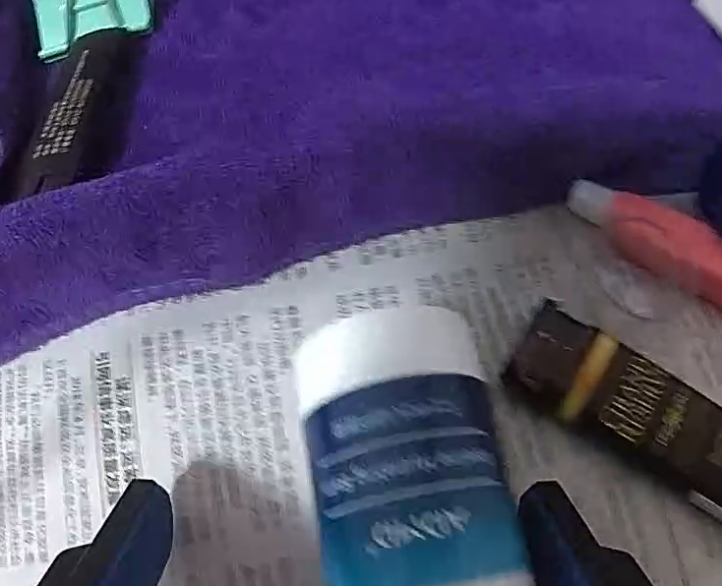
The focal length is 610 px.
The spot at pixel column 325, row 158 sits 12.0cm from the camera.
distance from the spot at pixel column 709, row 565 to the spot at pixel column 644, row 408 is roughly 4.0cm
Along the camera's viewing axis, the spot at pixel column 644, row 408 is 11.8cm out.
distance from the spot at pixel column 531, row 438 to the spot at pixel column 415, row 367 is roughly 4.1cm
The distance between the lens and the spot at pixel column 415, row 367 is 10.3cm.
